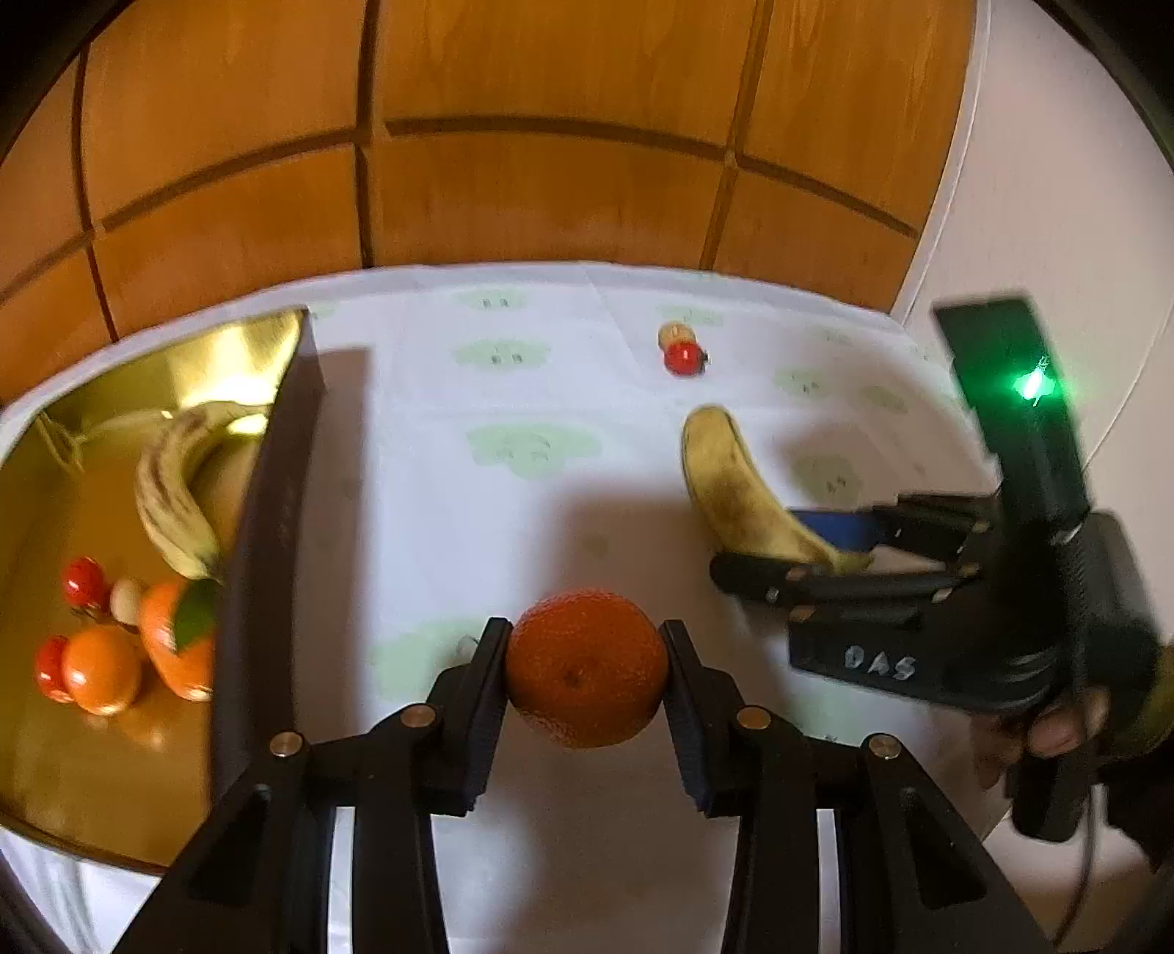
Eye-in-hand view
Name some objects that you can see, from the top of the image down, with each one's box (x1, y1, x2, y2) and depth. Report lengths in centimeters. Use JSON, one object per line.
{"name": "beige nut", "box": [657, 321, 696, 351], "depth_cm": 31.0}
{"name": "red cherry tomato", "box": [664, 341, 708, 376], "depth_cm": 29.4}

